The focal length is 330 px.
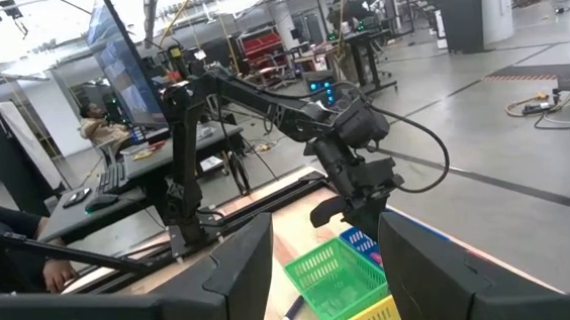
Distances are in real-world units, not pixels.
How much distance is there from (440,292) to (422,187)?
96.68 inches

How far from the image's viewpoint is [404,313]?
84mm

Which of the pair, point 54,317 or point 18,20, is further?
point 18,20

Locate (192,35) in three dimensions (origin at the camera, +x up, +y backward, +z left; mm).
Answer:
(1772, -4724, 1317)

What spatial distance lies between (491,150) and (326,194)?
2186mm

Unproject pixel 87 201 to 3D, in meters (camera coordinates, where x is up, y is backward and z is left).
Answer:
(-0.156, -1.240, 0.743)

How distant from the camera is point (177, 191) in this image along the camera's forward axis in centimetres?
73.4

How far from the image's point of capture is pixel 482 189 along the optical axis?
2.074 meters

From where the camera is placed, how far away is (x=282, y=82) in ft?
16.859

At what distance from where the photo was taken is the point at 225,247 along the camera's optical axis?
79 millimetres

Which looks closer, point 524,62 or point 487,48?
point 524,62

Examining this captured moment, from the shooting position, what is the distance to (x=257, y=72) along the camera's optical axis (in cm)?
506.1

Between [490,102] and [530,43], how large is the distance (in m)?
1.937

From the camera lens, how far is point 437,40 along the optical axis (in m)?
5.373

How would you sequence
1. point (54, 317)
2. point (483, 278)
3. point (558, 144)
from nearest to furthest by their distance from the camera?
point (54, 317), point (483, 278), point (558, 144)

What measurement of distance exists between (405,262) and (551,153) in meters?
2.742

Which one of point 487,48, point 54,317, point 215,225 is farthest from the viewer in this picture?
point 487,48

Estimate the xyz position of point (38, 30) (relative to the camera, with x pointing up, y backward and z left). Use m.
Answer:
(1.584, -4.084, 3.015)

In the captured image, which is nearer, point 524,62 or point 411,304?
point 411,304

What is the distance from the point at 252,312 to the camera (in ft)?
0.249

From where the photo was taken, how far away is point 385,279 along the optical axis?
0.446 metres

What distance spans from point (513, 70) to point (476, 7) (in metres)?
1.278

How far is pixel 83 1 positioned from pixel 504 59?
216.41 inches
